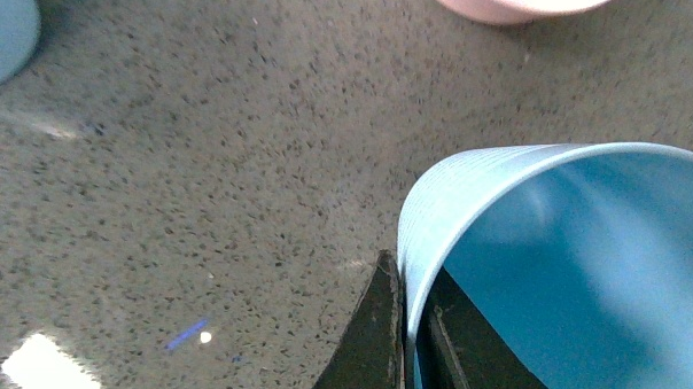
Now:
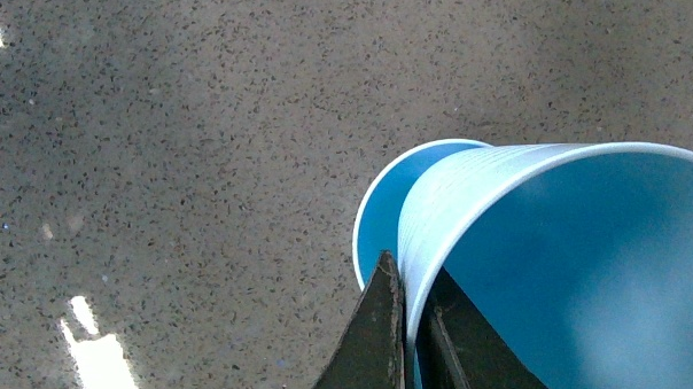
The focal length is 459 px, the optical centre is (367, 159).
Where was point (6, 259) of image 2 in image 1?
out of view
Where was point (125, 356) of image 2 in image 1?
out of view
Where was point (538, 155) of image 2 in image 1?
on the gripper
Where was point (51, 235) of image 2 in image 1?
out of view
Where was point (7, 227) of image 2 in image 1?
out of view
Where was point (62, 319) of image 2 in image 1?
out of view
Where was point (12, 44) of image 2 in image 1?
out of view
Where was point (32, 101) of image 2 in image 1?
out of view
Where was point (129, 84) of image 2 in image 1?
out of view
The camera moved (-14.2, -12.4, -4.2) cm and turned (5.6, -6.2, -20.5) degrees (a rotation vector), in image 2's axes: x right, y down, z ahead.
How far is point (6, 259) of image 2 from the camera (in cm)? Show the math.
Match in image 1: out of view, so can't triangulate
Estimated depth ≈ 21.6 cm
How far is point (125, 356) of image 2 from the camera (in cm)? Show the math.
Match in image 1: out of view, so can't triangulate
Estimated depth ≈ 21.8 cm
